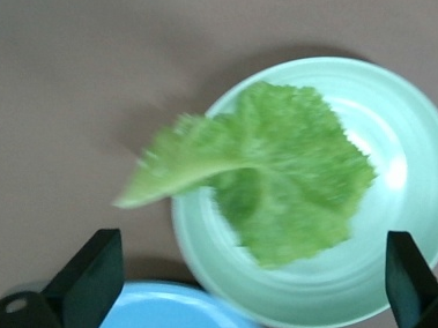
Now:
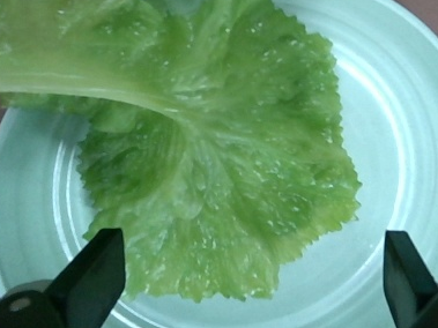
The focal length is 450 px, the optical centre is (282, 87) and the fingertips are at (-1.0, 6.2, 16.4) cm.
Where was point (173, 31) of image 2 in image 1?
[230, 126]
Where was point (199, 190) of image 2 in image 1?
[280, 196]
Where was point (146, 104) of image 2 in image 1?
[235, 166]
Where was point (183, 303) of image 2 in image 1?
[305, 262]
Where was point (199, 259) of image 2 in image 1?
[300, 233]
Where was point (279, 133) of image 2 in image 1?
[309, 149]
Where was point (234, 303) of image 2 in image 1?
[333, 249]
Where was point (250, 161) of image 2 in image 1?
[300, 170]
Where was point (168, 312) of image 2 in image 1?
[299, 271]
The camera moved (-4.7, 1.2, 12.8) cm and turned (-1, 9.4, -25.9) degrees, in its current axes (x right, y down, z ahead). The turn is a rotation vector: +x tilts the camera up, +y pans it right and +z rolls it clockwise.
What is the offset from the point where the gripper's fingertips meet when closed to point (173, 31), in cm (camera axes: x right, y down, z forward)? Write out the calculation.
Same point in image 1: (230, 126)
Lens distortion: small
With the camera's turn undone = (230, 126) rotated by (1, -9.4, 25.9) degrees = (145, 75)
Shift in y = 75 − 31 = 44 px
Pixels from centre = 75 − 87 = -12 px
Depth = (focal length × move down − pixels from centre × move ahead) ÷ shift = (450 × 1.2 − (-12) × 12.8) ÷ 44 = (540 − (-153.6)) ÷ 44 = 693.6 ÷ 44 = 15.8 cm
Right of the camera = (x − centre x) × depth ÷ focal length = (173 − 282) × 15.8 ÷ 450 = -3.8 cm
Down from the camera = (y − centre y) × depth ÷ focal length = (31 − 87) × 15.8 ÷ 450 = -2.0 cm
From the fingertips = (right, down, depth) − fingertips = (-3.8, -2.0, 15.8) − (-1.0, 6.2, 16.4) = (-2.8, -8.2, -0.6) cm
Between the fingers? no
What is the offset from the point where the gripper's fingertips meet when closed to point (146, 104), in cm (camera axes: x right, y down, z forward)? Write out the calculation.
Same point in image 1: (235, 166)
Lens distortion: small
With the camera's turn undone = (235, 166) rotated by (1, -9.4, 25.9) degrees = (132, 115)
Shift in x = 132 − 146 = -14 px
Pixels from centre = 132 − 282 = -150 px
Depth = (focal length × move right − pixels from centre × move ahead) ÷ shift = (450 × (-4.7) − (-150) × 12.8) ÷ (-14) = (-2115 − (-1920)) ÷ (-14) = -195 ÷ (-14) = 13.9 cm
Right of the camera = (x − centre x) × depth ÷ focal length = (146 − 282) × 13.9 ÷ 450 = -4.2 cm
Down from the camera = (y − centre y) × depth ÷ focal length = (104 − 87) × 13.9 ÷ 450 = 0.5 cm
From the fingertips = (right, down, depth) − fingertips = (-4.2, 0.5, 13.9) − (-1.0, 6.2, 16.4) = (-3.2, -5.7, -2.5) cm
Between the fingers? no
